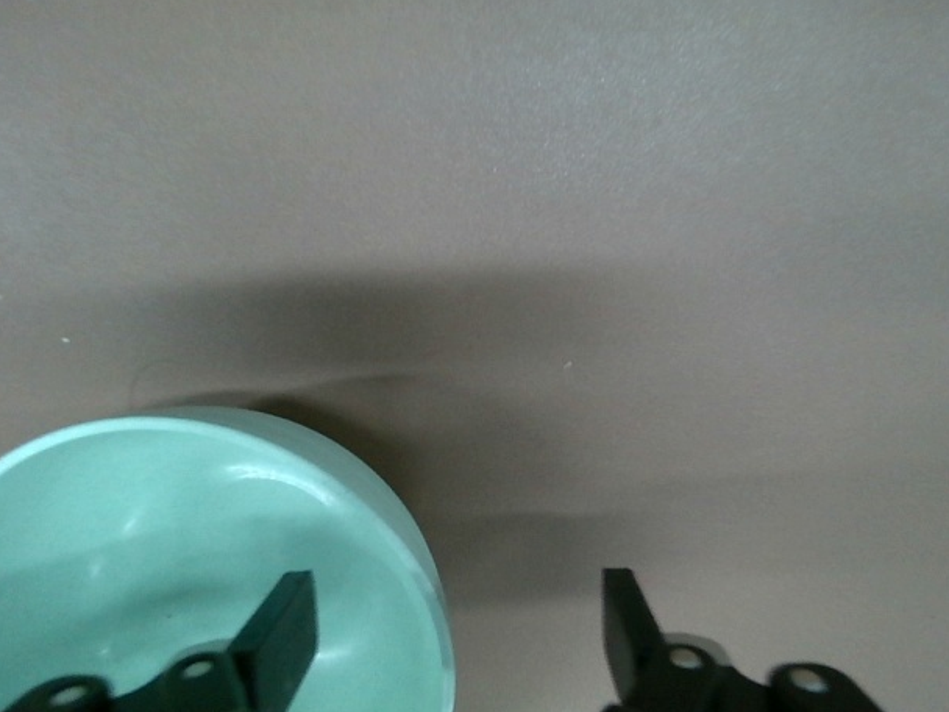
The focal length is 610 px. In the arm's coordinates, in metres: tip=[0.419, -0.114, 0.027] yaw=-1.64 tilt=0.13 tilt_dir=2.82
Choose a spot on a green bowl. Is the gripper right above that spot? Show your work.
Green bowl: at (149, 531)
Spot straight below the gripper: (458, 590)
Offset right in the picture ~ -0.099 m
Offset up in the picture ~ 0.005 m
Picture right, in the arm's axes = (cos(yaw), sin(yaw)) = (cos(-1.64), sin(-1.64)) = (-0.069, -0.998)
Picture up, in the arm's axes = (-sin(yaw), cos(yaw)) = (0.998, -0.069)
Move = offset right * picture right + offset up * picture up = -0.099 * (-0.069, -0.998) + 0.005 * (0.998, -0.069) = (0.012, 0.098) m
Goal = tip + move = (0.419, -0.114) + (0.012, 0.098) = (0.431, -0.016) m
Distance to move = sqrt(0.012**2 + 0.098**2) = 0.099 m
Lined up (within 0.02 m)? 0.099 >= 0.02, so no
